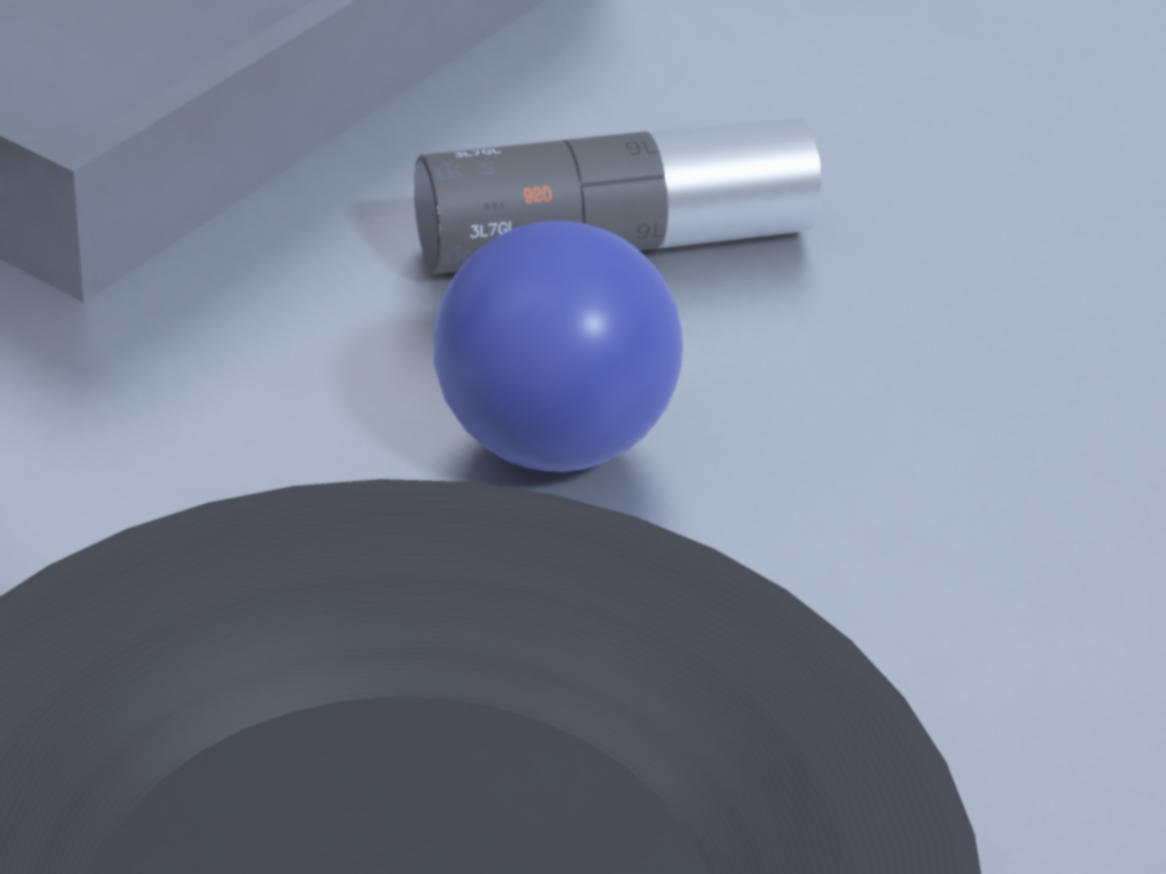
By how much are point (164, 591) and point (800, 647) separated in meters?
0.092

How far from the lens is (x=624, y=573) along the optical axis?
403 millimetres

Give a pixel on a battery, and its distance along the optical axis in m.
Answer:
[624, 187], 0.477 m

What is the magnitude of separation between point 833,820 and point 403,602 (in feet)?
0.240

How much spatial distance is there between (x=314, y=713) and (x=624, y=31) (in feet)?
0.674

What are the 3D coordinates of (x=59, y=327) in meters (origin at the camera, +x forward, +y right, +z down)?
(0.466, -0.089, -0.019)

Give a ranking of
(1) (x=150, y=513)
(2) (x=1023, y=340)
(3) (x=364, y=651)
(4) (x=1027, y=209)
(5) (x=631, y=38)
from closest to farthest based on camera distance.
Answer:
(3) (x=364, y=651) → (1) (x=150, y=513) → (2) (x=1023, y=340) → (4) (x=1027, y=209) → (5) (x=631, y=38)

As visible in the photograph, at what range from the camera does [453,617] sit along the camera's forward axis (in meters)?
0.401

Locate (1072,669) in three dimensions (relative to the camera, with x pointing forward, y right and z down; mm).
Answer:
(414, 74, 35)

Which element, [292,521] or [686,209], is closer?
[292,521]

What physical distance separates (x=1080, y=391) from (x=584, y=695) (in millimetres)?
121

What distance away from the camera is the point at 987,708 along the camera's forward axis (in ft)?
1.333

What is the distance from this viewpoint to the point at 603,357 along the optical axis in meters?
0.418

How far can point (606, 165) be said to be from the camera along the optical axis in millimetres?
477

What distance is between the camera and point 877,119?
0.531 metres

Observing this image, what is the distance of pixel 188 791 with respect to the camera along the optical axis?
1.244 ft

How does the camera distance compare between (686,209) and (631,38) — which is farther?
(631,38)

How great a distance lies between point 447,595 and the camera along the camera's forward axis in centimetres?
40.2
